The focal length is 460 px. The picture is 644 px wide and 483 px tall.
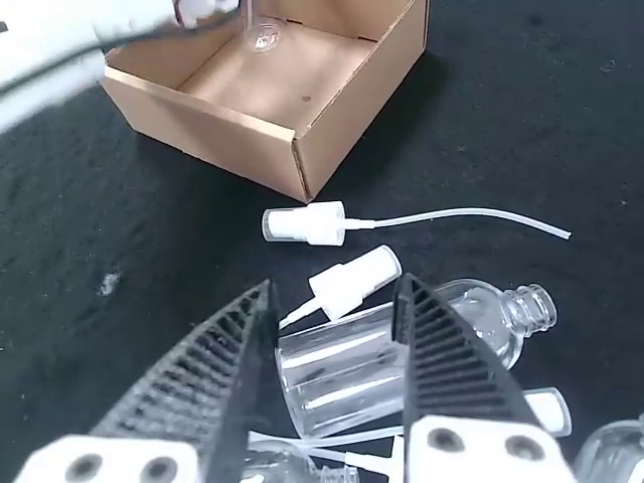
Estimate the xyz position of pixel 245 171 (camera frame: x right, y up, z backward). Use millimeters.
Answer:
(-42, 39, -273)

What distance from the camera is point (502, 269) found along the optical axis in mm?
220

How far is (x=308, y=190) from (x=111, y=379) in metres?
0.138

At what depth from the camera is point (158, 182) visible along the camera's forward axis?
0.956ft

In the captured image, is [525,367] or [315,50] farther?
[315,50]

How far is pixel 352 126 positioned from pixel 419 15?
8.5 cm

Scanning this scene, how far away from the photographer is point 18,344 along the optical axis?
0.246m

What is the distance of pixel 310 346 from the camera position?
0.196 m

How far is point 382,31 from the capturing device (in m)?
0.312

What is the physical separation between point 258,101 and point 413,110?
10.6 cm

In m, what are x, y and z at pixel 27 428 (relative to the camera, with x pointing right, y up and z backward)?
(-0.139, -0.093, -0.220)

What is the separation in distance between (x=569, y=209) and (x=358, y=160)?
0.115 meters

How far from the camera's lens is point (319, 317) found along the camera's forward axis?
0.730 ft

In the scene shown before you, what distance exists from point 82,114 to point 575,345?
1.161 ft

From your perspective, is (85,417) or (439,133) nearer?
(85,417)

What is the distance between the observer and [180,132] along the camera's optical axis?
0.279 metres

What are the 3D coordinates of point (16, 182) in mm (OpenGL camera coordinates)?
(-207, 37, -317)

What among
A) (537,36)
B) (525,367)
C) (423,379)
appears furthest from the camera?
(537,36)

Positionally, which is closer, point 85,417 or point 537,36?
point 85,417

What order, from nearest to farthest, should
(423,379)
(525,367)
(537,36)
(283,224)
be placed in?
(423,379) < (525,367) < (283,224) < (537,36)

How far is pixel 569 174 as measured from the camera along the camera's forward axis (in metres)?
0.244

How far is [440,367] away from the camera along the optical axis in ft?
0.324

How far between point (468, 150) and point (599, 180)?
2.68 inches
